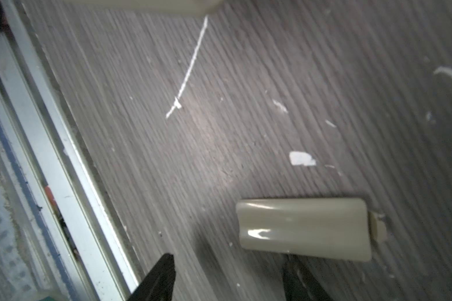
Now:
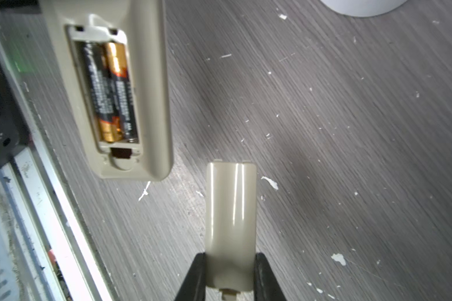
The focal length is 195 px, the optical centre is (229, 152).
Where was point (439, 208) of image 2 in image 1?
out of view
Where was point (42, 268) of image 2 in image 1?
[40, 208]
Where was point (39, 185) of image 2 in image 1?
[24, 93]
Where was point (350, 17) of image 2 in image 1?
out of view
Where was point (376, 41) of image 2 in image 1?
out of view
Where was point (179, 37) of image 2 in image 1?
out of view
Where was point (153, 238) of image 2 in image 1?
[190, 182]
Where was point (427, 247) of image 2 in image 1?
out of view
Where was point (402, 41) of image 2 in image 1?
out of view
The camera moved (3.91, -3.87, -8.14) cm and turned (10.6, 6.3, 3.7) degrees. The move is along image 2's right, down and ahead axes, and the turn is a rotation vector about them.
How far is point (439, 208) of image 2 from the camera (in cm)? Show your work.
In image 1: out of view, so can't triangulate
Depth by eye ≈ 14.2 cm
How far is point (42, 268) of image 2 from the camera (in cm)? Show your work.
In image 1: (40, 208)
Lens distortion: small, but non-square pixels can throw off triangulation
Depth by eye ≈ 20.1 cm
